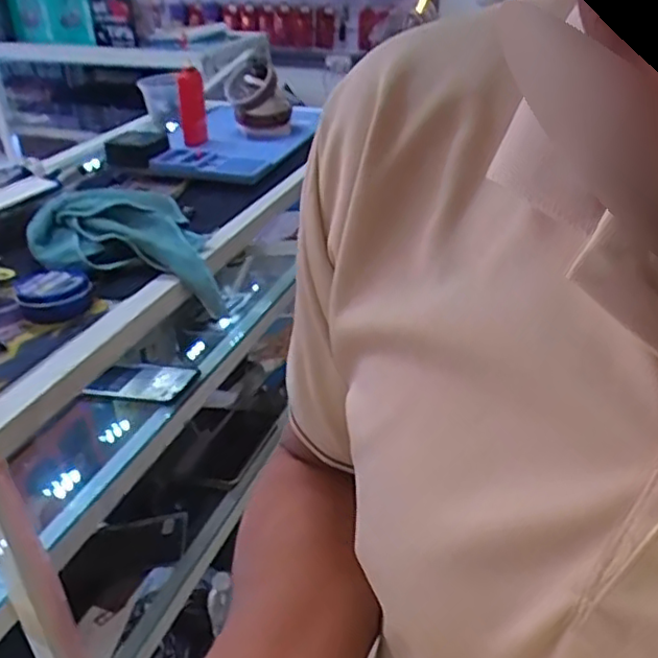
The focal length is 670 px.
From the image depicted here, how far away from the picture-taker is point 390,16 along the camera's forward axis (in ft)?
8.297

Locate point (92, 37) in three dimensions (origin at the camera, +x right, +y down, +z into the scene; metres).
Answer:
(-0.710, -0.876, 1.999)

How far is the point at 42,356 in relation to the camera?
21.38 inches

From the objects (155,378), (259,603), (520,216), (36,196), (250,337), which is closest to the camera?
(520,216)

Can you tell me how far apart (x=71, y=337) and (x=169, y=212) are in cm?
22.1

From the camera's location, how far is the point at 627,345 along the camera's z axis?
170mm

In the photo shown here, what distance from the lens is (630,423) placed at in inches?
6.62

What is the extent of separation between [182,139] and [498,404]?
2.840 ft

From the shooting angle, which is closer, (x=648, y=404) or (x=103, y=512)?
(x=648, y=404)

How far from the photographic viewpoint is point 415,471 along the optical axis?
228 mm

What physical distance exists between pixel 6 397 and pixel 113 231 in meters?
0.230

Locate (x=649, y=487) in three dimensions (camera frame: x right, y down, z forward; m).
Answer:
(0.078, 0.039, 0.163)

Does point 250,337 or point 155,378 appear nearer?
point 155,378

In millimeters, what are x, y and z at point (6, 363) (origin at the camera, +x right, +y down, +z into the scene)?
(-257, 28, 532)

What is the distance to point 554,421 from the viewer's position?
187mm

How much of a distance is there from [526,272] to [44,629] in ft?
1.943

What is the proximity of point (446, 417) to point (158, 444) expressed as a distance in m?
0.609

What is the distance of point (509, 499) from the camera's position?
197mm

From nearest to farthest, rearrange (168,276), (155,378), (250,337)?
(168,276), (155,378), (250,337)

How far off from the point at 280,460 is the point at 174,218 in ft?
1.304

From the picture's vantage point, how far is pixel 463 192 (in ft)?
0.762

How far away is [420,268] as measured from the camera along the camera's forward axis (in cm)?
23.6

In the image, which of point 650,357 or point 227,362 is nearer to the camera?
point 650,357
